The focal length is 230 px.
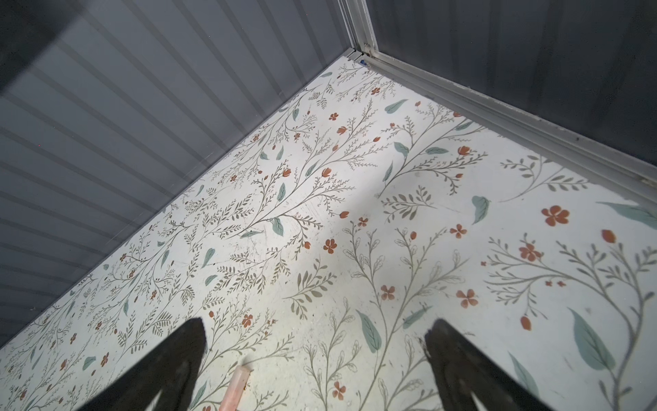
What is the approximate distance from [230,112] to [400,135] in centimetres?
36.2

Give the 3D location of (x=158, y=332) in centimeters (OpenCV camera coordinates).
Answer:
(-22.7, 17.7, 33.0)

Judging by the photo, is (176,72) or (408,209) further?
(176,72)

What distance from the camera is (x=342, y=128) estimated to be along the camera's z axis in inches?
13.96

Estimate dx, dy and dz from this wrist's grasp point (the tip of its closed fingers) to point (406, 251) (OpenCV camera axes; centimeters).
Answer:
(8.8, -0.4, 12.8)

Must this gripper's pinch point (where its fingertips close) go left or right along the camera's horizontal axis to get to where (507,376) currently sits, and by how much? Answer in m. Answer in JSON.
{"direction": "right", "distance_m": 0.055}

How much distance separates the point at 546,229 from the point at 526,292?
5.1 cm

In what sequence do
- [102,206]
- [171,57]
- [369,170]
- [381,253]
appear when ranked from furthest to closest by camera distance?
[102,206]
[171,57]
[369,170]
[381,253]

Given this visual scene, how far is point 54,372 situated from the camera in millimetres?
399

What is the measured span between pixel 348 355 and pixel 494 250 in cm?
14.9

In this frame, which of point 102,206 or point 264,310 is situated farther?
point 102,206

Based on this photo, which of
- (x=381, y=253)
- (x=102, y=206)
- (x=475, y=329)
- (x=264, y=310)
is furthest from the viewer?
(x=102, y=206)

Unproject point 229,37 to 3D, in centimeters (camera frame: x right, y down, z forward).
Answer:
(-15.5, -27.2, 41.1)

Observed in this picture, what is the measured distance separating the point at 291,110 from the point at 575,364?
0.458 metres

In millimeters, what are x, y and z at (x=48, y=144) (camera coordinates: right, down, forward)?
(-467, -92, 400)

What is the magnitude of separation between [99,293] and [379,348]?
55.7 centimetres

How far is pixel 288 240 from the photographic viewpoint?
0.299 metres

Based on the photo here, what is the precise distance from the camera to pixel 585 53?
197 millimetres

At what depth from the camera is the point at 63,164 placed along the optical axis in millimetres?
425

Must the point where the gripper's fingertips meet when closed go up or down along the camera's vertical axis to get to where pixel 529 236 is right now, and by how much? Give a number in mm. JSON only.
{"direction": "up", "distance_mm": 23}

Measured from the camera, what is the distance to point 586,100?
0.717 ft

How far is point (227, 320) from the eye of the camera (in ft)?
0.931

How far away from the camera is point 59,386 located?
37.4cm

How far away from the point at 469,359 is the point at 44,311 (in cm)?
91.4

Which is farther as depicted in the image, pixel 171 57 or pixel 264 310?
pixel 171 57

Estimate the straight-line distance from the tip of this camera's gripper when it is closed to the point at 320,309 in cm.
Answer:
15.1

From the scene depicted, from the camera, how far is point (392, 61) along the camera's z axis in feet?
1.454
